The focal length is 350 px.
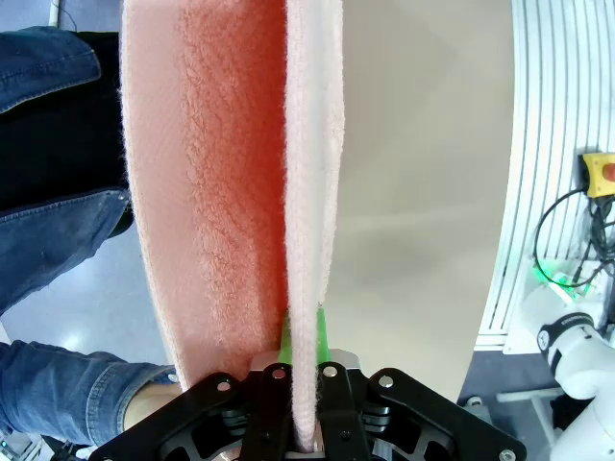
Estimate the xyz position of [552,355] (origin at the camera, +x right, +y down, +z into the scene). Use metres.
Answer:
(0.444, 0.218, 0.494)

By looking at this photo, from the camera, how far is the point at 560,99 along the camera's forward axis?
49.2 centimetres

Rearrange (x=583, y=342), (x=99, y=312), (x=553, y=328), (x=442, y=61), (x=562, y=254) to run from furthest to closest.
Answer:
(x=99, y=312) → (x=562, y=254) → (x=553, y=328) → (x=583, y=342) → (x=442, y=61)

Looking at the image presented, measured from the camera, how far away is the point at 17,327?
2.231 m

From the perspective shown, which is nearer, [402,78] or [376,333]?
[402,78]

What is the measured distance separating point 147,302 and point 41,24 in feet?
5.695

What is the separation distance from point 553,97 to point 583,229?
28.0 centimetres

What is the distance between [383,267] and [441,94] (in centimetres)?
26.4

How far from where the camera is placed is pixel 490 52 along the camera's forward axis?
0.379 meters

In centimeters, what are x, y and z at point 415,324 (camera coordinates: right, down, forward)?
(18.0, 14.6, 54.4)

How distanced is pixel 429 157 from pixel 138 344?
205.1cm

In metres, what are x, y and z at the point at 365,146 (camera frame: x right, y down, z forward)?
(0.080, -0.121, 0.458)

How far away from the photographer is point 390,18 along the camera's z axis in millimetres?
389

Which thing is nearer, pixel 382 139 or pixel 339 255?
pixel 382 139

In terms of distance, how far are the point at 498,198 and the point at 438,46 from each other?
0.750 feet

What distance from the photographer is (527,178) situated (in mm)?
558

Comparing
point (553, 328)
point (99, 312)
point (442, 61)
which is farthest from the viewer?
point (99, 312)

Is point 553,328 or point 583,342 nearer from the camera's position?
point 583,342

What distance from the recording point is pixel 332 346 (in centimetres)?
58.3

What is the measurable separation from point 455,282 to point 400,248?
108 mm

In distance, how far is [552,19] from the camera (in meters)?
0.437

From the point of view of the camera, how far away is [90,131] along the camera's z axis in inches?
17.40

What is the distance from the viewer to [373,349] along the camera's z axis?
1.882 feet
